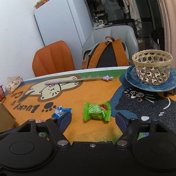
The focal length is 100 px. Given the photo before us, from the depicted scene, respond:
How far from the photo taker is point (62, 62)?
1033 mm

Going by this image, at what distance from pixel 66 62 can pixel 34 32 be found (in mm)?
605

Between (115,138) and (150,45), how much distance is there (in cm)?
176.1

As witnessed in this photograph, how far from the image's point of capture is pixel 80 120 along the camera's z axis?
225mm

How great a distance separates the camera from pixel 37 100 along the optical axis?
0.36 metres

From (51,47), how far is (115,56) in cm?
77.7

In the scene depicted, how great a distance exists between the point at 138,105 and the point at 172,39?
1395 millimetres

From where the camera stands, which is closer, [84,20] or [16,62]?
[16,62]

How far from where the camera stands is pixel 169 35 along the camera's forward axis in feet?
2.83

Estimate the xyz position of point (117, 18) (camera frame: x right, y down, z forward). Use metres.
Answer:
(0.855, -2.082, 2.411)

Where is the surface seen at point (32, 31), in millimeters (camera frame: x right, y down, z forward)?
(-675, -683, 957)

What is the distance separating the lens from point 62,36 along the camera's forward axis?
1.00 metres

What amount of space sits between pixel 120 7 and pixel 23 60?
2.85 meters

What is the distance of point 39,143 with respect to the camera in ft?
0.17

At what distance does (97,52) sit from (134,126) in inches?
26.18

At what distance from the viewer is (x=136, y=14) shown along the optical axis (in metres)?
1.59

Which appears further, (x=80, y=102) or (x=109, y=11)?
(x=109, y=11)

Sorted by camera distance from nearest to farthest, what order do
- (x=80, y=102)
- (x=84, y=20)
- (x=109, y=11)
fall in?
(x=80, y=102) → (x=84, y=20) → (x=109, y=11)

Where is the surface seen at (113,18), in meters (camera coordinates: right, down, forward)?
(0.727, -2.089, 2.442)

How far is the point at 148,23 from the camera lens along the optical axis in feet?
6.84

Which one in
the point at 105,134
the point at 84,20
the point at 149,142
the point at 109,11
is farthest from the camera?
the point at 109,11

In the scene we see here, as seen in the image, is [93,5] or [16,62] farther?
[93,5]

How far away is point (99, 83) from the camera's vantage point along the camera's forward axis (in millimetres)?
330
